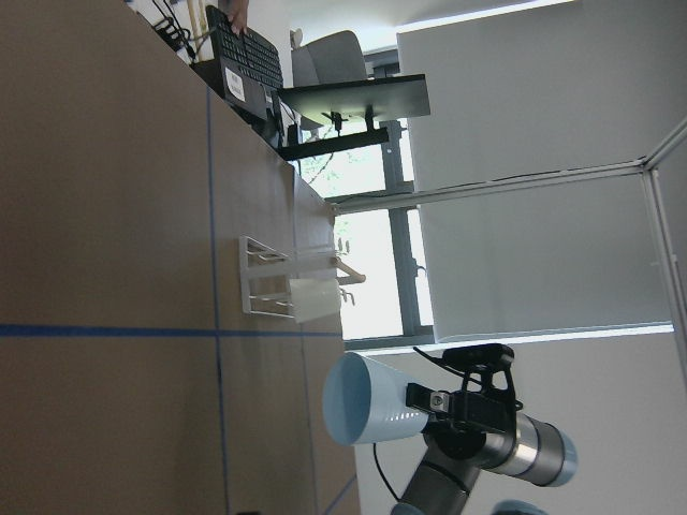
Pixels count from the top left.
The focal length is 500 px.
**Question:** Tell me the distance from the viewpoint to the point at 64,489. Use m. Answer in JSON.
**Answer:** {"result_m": 0.44}

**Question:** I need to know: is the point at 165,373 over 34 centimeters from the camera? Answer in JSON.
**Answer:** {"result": true}

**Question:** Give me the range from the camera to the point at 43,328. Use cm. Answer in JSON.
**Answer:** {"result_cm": 44}

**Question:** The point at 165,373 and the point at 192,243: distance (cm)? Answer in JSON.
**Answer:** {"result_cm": 19}

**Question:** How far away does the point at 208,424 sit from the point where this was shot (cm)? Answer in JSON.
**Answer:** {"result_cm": 70}

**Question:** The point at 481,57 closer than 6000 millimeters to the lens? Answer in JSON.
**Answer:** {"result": true}

